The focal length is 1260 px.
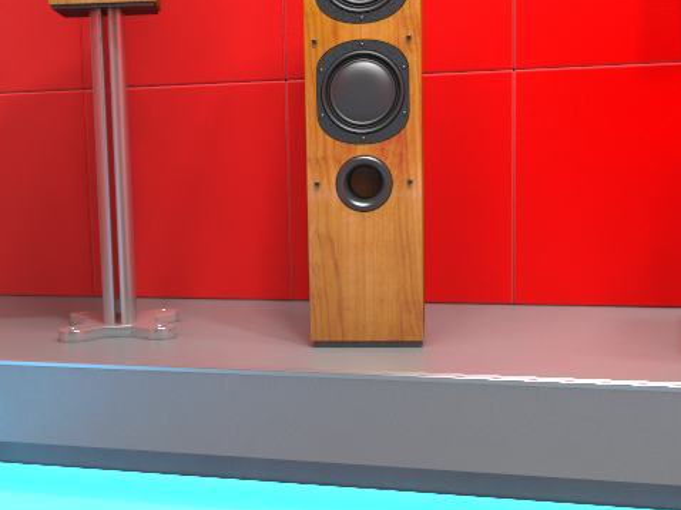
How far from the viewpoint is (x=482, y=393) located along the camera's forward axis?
202 cm

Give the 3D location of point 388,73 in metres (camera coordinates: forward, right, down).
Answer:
(2.25, 0.08, -0.32)

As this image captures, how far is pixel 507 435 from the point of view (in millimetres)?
2019

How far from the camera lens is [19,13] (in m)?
3.00

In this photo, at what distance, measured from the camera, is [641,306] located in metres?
2.73

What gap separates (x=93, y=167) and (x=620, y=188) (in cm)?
120

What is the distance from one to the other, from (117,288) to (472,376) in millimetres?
862

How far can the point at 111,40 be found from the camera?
7.91 feet

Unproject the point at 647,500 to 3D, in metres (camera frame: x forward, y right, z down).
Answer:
(2.18, 0.51, 0.41)

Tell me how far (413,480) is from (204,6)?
1229 millimetres

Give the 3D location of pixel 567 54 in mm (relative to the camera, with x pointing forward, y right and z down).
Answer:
(2707, 464, -412)

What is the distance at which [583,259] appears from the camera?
274 cm

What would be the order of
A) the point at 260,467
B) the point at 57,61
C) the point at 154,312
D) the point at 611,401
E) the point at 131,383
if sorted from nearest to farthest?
the point at 611,401
the point at 131,383
the point at 260,467
the point at 154,312
the point at 57,61

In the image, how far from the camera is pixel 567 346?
229cm

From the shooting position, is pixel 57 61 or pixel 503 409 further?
pixel 57 61

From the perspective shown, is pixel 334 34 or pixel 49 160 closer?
pixel 334 34

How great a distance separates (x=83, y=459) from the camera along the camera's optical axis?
243 centimetres

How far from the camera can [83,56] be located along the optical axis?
2.98m

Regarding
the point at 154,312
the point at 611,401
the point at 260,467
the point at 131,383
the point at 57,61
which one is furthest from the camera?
the point at 57,61

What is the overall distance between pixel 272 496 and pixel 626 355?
2.15 ft

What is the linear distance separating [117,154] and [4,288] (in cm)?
82

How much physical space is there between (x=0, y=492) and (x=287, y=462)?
0.53m

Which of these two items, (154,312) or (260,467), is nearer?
(260,467)
